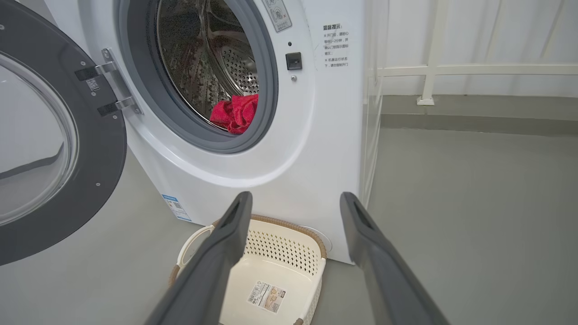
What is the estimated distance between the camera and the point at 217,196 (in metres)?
0.597

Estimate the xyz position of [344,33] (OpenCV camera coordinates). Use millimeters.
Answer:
(67, -182, 265)

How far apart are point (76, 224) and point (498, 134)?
5.008 ft

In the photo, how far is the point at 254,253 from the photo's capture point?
2.118ft

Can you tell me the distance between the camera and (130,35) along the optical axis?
1.386 feet

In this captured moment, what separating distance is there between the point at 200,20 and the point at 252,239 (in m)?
0.715

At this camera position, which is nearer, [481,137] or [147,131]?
[147,131]

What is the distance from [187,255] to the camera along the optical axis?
50.4 centimetres

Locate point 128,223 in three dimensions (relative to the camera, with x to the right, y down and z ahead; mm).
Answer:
(-630, 164, 848)

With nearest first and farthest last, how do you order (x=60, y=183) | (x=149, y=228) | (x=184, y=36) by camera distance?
(x=60, y=183), (x=184, y=36), (x=149, y=228)

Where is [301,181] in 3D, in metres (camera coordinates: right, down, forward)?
(0.025, -0.001, 0.441)

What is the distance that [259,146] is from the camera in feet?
1.499

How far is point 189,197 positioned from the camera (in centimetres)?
66.6

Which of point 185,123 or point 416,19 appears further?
point 416,19

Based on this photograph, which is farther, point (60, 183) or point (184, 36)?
point (184, 36)

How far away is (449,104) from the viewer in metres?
1.101

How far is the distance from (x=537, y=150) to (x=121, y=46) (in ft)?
4.556

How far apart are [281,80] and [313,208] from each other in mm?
263

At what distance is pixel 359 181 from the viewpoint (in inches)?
15.47

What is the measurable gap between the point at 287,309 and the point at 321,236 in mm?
188

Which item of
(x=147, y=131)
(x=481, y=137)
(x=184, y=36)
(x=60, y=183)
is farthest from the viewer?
(x=481, y=137)

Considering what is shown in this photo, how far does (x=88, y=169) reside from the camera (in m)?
0.474

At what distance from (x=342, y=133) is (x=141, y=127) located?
1.702 ft
